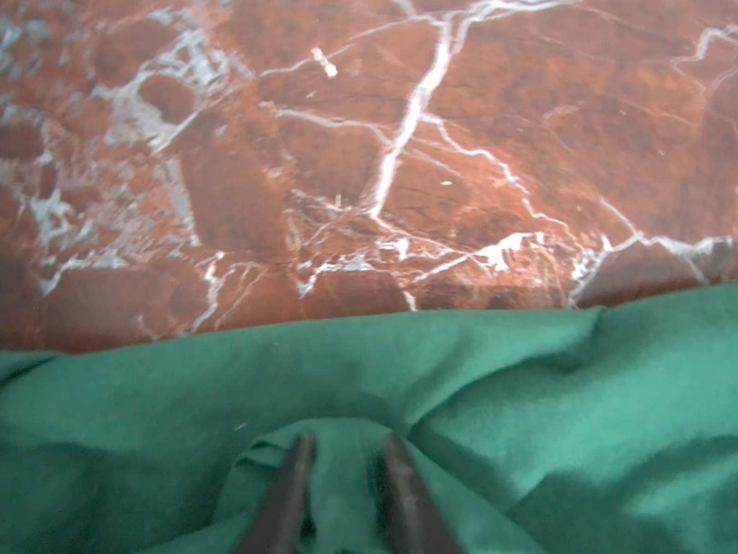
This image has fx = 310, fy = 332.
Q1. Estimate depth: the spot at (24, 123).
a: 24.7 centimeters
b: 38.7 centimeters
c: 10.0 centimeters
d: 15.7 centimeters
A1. c

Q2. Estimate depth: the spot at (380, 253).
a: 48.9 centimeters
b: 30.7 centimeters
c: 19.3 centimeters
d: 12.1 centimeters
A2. d

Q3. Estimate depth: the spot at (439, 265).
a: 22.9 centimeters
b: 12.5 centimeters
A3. b

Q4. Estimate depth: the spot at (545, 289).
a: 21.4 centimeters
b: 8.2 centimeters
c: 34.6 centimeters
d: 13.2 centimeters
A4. d

